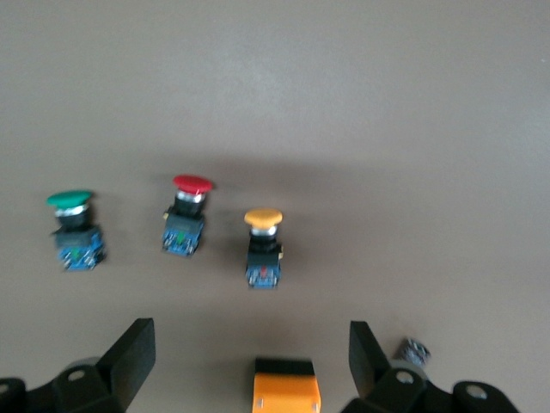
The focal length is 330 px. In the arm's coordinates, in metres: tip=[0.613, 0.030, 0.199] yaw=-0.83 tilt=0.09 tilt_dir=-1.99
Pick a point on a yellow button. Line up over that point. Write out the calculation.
Yellow button: at (262, 218)
Where the gripper would land: (258, 231)
Gap right in the image ≈ 0.004 m
Gap up in the image ≈ 0.014 m
Image right, in the arm's axes = (cos(yaw), sin(yaw)) = (cos(-0.83), sin(-0.83)) = (0.675, -0.738)
Image up, in the arm's axes = (-sin(yaw), cos(yaw)) = (0.738, 0.675)
Move = gap right × image right + gap up × image up = 0.004 × (0.675, -0.738) + 0.014 × (0.738, 0.675) = (0.013, 0.006) m
New position = tip + move = (0.613, 0.030) + (0.013, 0.006) = (0.626, 0.036) m
Length of the move = √(0.013² + 0.006²) = 0.014 m
Already lined up (within 0.02 m)? 0.014 < 0.02, so yes
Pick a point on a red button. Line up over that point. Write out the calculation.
Red button: at (195, 185)
Where the gripper would land: (258, 231)
Gap right in the image ≈ -0.060 m
Gap up in the image ≈ 0.049 m
Image right, in the arm's axes = (cos(yaw), sin(yaw)) = (cos(-0.83), sin(-0.83)) = (0.675, -0.738)
Image up, in the arm's axes = (-sin(yaw), cos(yaw)) = (0.738, 0.675)
Move = gap right × image right + gap up × image up = -0.060 × (0.675, -0.738) + 0.049 × (0.738, 0.675) = (-0.004, 0.077) m
New position = tip + move = (0.613, 0.030) + (-0.004, 0.077) = (0.609, 0.107) m
Length of the move = √((-0.004)² + 0.077²) = 0.077 m
Already lined up (within 0.02 m)? 0.077 ≥ 0.02, so no
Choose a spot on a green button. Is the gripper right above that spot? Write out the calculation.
Green button: at (67, 200)
Where the gripper would land: (258, 231)
Gap right in the image ≈ -0.185 m
Gap up in the image ≈ 0.036 m
Image right, in the arm's axes = (cos(yaw), sin(yaw)) = (cos(-0.83), sin(-0.83)) = (0.675, -0.738)
Image up, in the arm's axes = (-sin(yaw), cos(yaw)) = (0.738, 0.675)
Move = gap right × image right + gap up × image up = -0.185 × (0.675, -0.738) + 0.036 × (0.738, 0.675) = (-0.098, 0.161) m
New position = tip + move = (0.613, 0.030) + (-0.098, 0.161) = (0.515, 0.191) m
Length of the move = √((-0.098)² + 0.161²) = 0.188 m
Lined up (within 0.02 m)? 0.188 ≥ 0.02, so no
